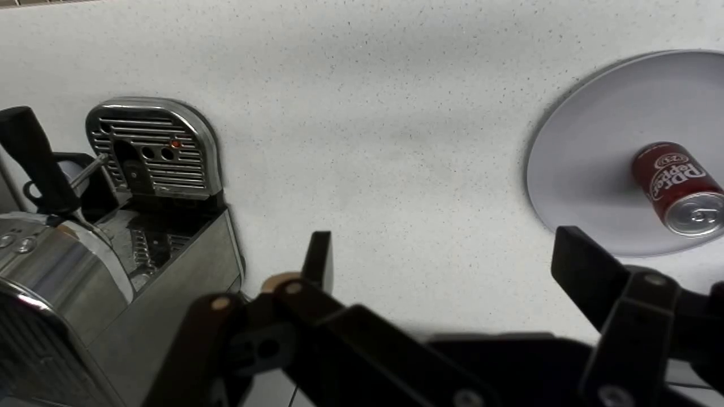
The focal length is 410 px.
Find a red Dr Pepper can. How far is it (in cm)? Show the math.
Pixel: (675, 186)
Edge pixels: (656, 213), (704, 169)
Size in the image = √((704 - 656)² + (213 - 169)²) = 65 px
Real size ≈ 6.1 cm
Distance = focal length · real size / size in the image = 410 · 6.1 / 65 = 38.5 cm
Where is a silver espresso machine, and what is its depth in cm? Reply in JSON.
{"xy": [163, 306], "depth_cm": 54.2}
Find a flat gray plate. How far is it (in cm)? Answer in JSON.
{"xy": [589, 170], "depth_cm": 50.0}
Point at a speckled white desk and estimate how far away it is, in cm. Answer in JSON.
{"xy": [396, 157], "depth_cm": 55.0}
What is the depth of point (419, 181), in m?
0.563
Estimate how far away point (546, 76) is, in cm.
45.4
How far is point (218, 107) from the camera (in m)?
0.566
